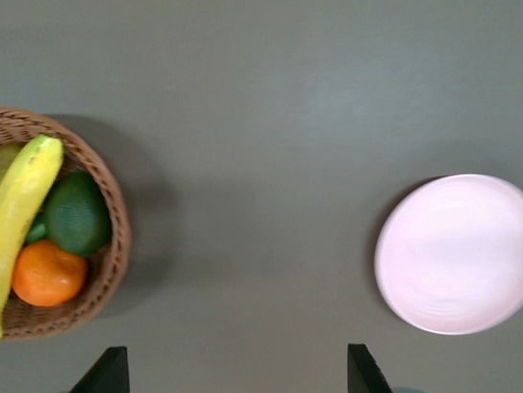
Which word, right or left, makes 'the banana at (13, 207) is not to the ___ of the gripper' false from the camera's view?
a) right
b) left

b)

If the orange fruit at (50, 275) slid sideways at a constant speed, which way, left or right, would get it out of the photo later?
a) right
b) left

a)

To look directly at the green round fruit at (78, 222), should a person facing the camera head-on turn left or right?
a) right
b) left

a)

